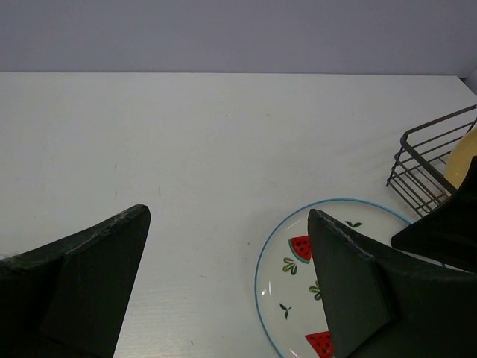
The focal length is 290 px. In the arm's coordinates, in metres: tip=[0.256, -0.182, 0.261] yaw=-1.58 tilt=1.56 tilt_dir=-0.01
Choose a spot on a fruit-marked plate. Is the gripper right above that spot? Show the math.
Fruit-marked plate: at (291, 309)
Spot straight below the gripper: (206, 328)
Gap right in the image: about 0.100 m
Gap up in the image: about 0.022 m
Image right, in the arm's axes = (cos(yaw), sin(yaw)) = (cos(-1.58), sin(-1.58)) = (-0.009, -1.000)
Image up, in the arm's axes = (-sin(yaw), cos(yaw)) = (1.000, -0.009)
Move = gap right * image right + gap up * image up = 0.100 * (-0.009, -1.000) + 0.022 * (1.000, -0.009) = (0.021, -0.100) m
Target = tip + move = (0.256, -0.182) + (0.021, -0.100) = (0.277, -0.282) m
Distance to move = sqrt(0.021^2 + (-0.100)^2) = 0.102 m
Lined up (within 0.02 m)? 0.102 >= 0.02, so no
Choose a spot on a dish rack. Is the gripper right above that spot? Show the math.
Dish rack: at (416, 178)
Spot straight below the gripper: (206, 328)
Gap right in the image: about 0.319 m
Gap up in the image: about 0.220 m
Image right, in the arm's axes = (cos(yaw), sin(yaw)) = (cos(-1.58), sin(-1.58)) = (-0.009, -1.000)
Image up, in the arm's axes = (-sin(yaw), cos(yaw)) = (1.000, -0.009)
Move = gap right * image right + gap up * image up = 0.319 * (-0.009, -1.000) + 0.220 * (1.000, -0.009) = (0.217, -0.321) m
Target = tip + move = (0.256, -0.182) + (0.217, -0.321) = (0.473, -0.503) m
Distance to move = sqrt(0.217^2 + (-0.321)^2) = 0.387 m
Lined up (within 0.02 m)? 0.387 >= 0.02, so no
